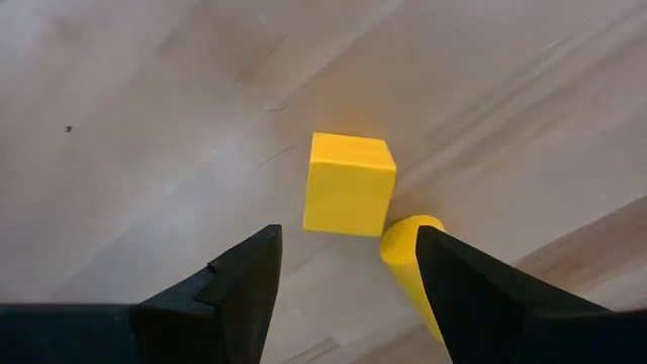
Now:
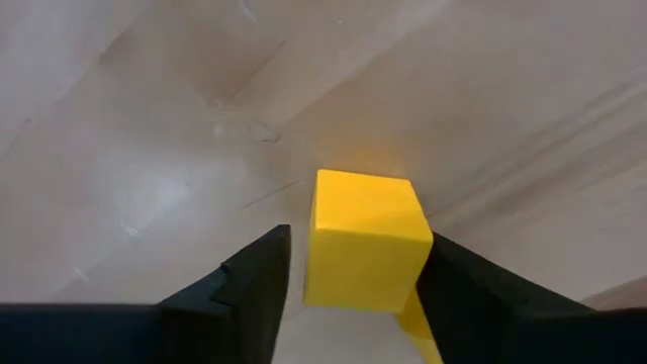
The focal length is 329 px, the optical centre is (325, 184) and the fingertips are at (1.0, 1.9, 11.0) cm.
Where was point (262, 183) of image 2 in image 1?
[271, 144]
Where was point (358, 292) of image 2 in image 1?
[345, 216]
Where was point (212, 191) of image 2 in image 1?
[233, 152]
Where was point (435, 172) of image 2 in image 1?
[404, 132]
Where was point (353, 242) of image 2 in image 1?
[339, 171]
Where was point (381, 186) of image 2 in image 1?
[362, 142]
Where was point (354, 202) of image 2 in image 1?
[340, 148]
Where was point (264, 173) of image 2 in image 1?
[273, 136]
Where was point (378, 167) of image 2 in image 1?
[360, 129]
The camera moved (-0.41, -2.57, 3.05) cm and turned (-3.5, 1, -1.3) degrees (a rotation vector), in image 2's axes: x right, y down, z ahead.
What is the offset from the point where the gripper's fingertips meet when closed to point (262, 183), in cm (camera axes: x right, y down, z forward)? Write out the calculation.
Match in image 1: (271, 144)
Lens distortion: small
Corrected for the turn = (271, 144) rotated by (3.5, -1, 1.3) degrees = (266, 122)
Parallax in y = 122 - 183 = -61 px
Pixels from centre = 122 - 184 = -62 px
Depth = (focal length * move down - pixels from centre * move ahead) / parallax = (329 * (-2.57) - (-62) * 3.05) / (-61) = (-845.53 - (-189.1)) / (-61) = -656.43 / (-61) = 10.8 cm
Right of the camera = (x - centre x) * depth / focal length = (262 - 325) * 10.8 / 329 = -2.1 cm
Down from the camera = (y - centre y) * depth / focal length = (183 - 184) * 10.8 / 329 = 0.0 cm
Offset = (right, down, depth) - fingertips = (-2.1, 0.0, 10.8) - (1.0, 1.9, 11.0) = (-3.1, -1.9, -0.2) cm
Between the fingers? no
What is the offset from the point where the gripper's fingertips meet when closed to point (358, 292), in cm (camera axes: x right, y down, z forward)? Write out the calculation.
Match in image 1: (345, 216)
Lens distortion: small
Corrected for the turn = (345, 216) rotated by (3.5, -1, 1.3) degrees = (339, 196)
Parallax in y = 196 - 292 = -96 px
Pixels from centre = 196 - 184 = 12 px
Depth = (focal length * move down - pixels from centre * move ahead) / parallax = (329 * (-2.57) - 12 * 3.05) / (-96) = (-845.53 - 36.6) / (-96) = -882.13 / (-96) = 9.2 cm
Right of the camera = (x - centre x) * depth / focal length = (358 - 325) * 9.2 / 329 = 0.9 cm
Down from the camera = (y - centre y) * depth / focal length = (292 - 184) * 9.2 / 329 = 3.0 cm
Offset = (right, down, depth) - fingertips = (0.9, 3.0, 9.2) - (1.0, 1.9, 11.0) = (-0.1, 1.1, -1.8) cm
Between the fingers? yes
